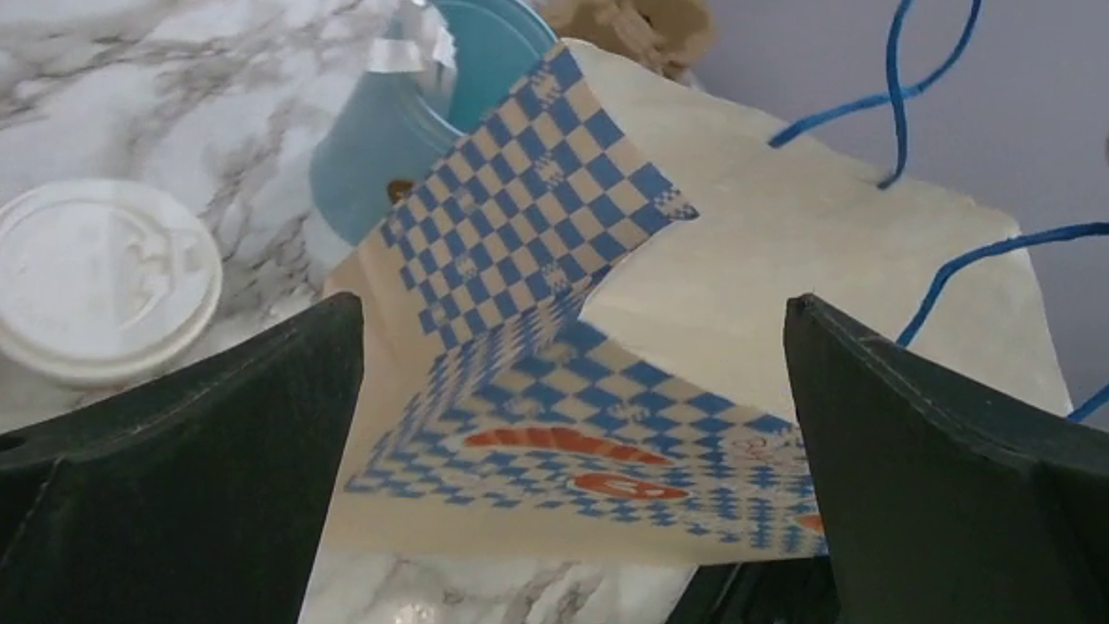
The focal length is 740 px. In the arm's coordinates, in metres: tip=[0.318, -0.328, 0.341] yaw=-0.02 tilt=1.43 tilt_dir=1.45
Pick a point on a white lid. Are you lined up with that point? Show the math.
White lid: pixel (106, 266)
Where the gripper would land if lowered vertically: (255, 518)
Offset right in the image: about -0.095 m
Offset up in the image: about 0.077 m
Image right, in the arm's axes = (cos(yaw), sin(yaw)) = (cos(-0.02), sin(-0.02)) = (1.000, -0.020)
Image up, in the arm's axes = (-sin(yaw), cos(yaw)) = (0.020, 1.000)
Move = offset right * image right + offset up * image up = -0.095 * (1.000, -0.020) + 0.077 * (0.020, 1.000) = (-0.093, 0.079) m
Target = tip + move = (0.318, -0.328) + (-0.093, 0.079) = (0.225, -0.249) m
Length of the move = sqrt((-0.093)^2 + 0.079^2) = 0.122 m
Lined up (within 0.02 m)? 0.122 >= 0.02, so no
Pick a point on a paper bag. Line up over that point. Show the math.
Paper bag: pixel (576, 398)
Where the gripper would land if lowered vertically: (255, 518)
Offset right in the image: about 0.050 m
Offset up in the image: about 0.011 m
Image right, in the arm's axes = (cos(yaw), sin(yaw)) = (cos(-0.02), sin(-0.02)) = (1.000, -0.020)
Image up, in the arm's axes = (-sin(yaw), cos(yaw)) = (0.020, 1.000)
Move = offset right * image right + offset up * image up = 0.050 * (1.000, -0.020) + 0.011 * (0.020, 1.000) = (0.050, 0.010) m
Target = tip + move = (0.318, -0.328) + (0.050, 0.010) = (0.368, -0.318) m
Length of the move = sqrt(0.050^2 + 0.010^2) = 0.051 m
Lined up to begin with (within 0.02 m)? 0.051 >= 0.02, so no
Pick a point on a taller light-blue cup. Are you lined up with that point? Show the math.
Taller light-blue cup: pixel (387, 136)
Where the gripper would land if lowered vertically: (255, 518)
Offset right in the image: about 0.005 m
Offset up in the image: about 0.170 m
Image right, in the arm's axes = (cos(yaw), sin(yaw)) = (cos(-0.02), sin(-0.02)) = (1.000, -0.020)
Image up, in the arm's axes = (-sin(yaw), cos(yaw)) = (0.020, 1.000)
Move = offset right * image right + offset up * image up = 0.005 * (1.000, -0.020) + 0.170 * (0.020, 1.000) = (0.008, 0.170) m
Target = tip + move = (0.318, -0.328) + (0.008, 0.170) = (0.326, -0.158) m
Length of the move = sqrt(0.008^2 + 0.170^2) = 0.170 m
Lined up (within 0.02 m)? 0.170 >= 0.02, so no
